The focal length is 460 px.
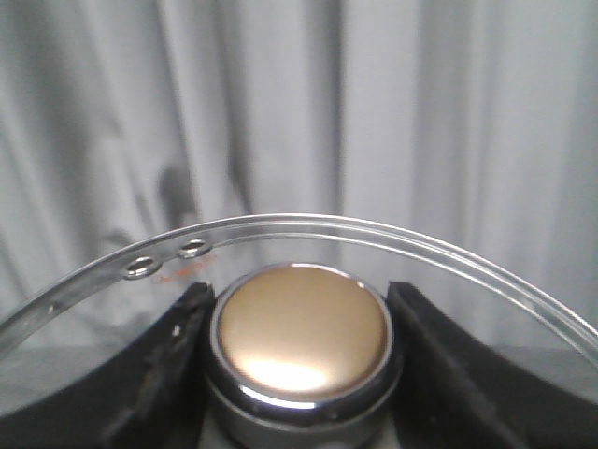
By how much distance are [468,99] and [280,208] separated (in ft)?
0.82

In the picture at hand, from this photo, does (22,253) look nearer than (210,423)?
No

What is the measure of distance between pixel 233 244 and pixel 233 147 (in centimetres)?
33.4

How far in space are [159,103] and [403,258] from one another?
1.228ft

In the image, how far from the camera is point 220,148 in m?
0.52

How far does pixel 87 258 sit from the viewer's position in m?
0.58

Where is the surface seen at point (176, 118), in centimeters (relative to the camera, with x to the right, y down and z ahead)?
(-13.8, -9.8, 51.6)

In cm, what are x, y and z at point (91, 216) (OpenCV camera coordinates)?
(-25.9, 1.3, 57.5)

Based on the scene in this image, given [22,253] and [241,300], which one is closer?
[241,300]

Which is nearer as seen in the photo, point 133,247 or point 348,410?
point 348,410

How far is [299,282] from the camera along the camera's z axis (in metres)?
0.10

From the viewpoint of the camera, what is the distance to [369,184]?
1.742 feet

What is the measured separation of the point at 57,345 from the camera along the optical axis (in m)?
0.18

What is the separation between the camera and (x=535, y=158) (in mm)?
511

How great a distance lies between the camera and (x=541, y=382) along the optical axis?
69 mm

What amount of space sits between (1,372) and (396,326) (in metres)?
0.15

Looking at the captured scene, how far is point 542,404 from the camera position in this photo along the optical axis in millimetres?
60

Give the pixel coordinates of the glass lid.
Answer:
(308, 224)
